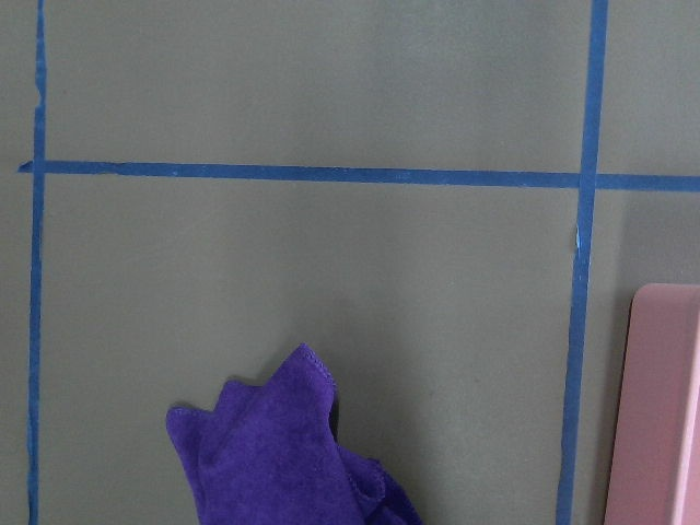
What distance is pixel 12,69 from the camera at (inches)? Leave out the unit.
15.3

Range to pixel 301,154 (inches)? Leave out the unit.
14.1

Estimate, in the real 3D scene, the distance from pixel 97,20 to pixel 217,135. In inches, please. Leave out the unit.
5.0

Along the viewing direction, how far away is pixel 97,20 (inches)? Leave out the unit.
14.8

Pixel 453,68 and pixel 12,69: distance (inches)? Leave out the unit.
13.1

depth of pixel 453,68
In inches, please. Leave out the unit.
13.3

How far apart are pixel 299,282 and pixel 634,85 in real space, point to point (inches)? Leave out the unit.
10.1

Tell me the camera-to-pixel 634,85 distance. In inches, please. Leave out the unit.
12.7

